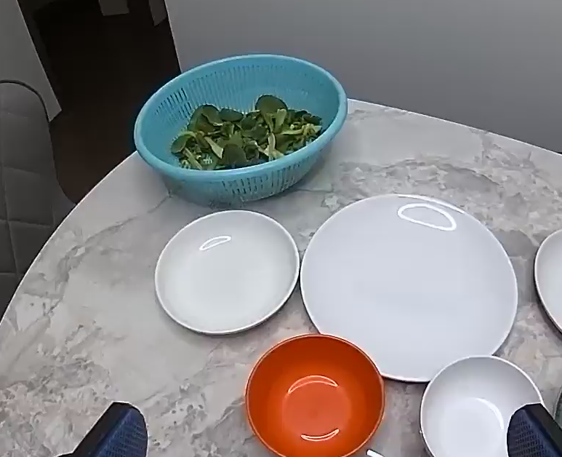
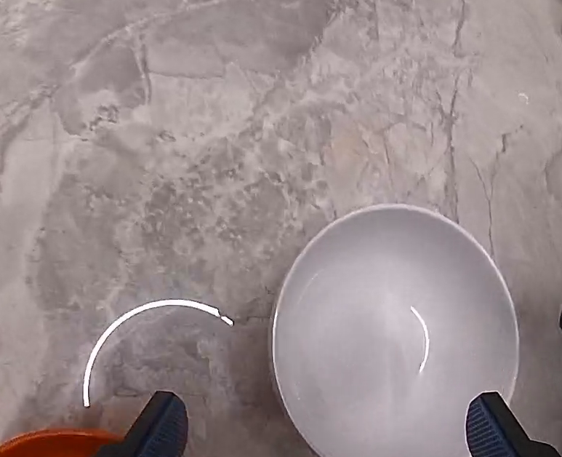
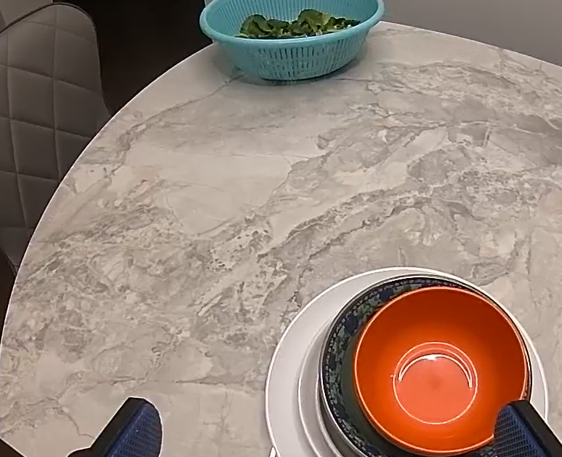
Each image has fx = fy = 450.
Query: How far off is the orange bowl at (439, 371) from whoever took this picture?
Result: 28.8 centimeters
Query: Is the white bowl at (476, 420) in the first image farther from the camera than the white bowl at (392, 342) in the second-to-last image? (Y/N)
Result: Y
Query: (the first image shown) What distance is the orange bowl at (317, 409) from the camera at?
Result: 37.3 centimeters
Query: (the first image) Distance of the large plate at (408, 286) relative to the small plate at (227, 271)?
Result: 19.4 centimeters
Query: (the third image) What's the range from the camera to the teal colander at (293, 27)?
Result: 66.1 centimeters
